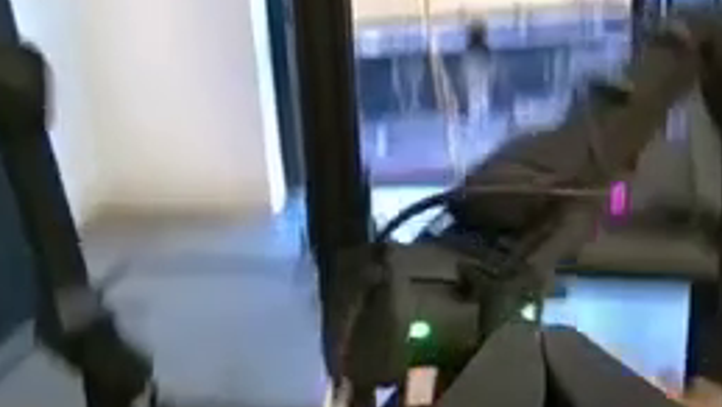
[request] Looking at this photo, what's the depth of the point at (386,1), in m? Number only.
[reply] 3.372
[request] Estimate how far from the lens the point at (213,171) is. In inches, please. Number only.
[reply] 160.4
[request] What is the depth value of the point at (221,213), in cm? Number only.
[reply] 416.4
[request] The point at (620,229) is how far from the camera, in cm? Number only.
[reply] 121.9
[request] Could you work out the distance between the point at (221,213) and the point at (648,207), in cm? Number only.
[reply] 309.8
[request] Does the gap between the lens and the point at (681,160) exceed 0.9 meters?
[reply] Yep
